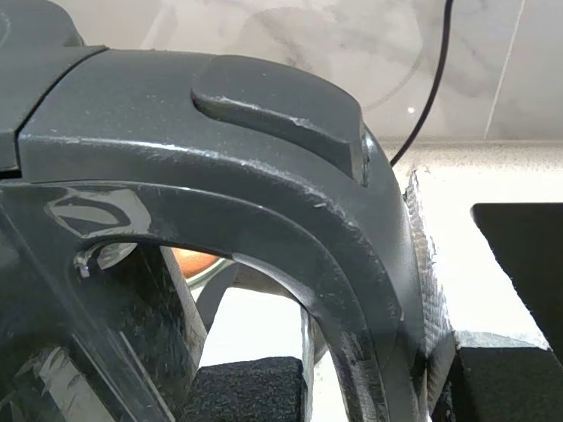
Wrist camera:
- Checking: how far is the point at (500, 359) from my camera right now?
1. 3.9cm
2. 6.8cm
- 2.
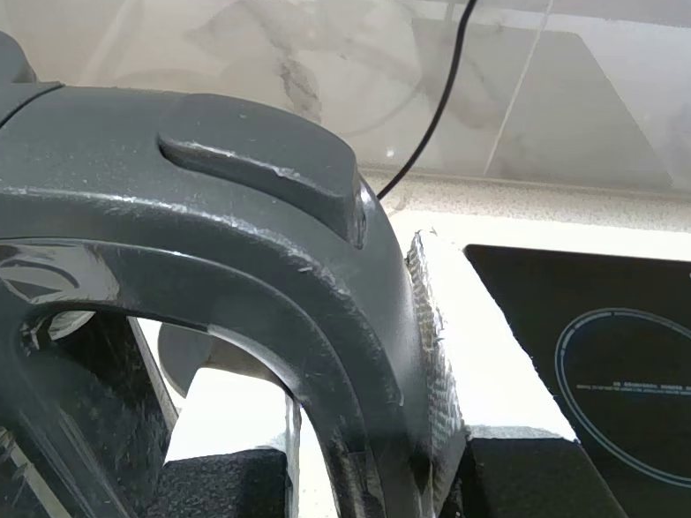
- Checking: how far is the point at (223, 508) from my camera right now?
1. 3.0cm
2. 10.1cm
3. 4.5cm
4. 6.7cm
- 4.
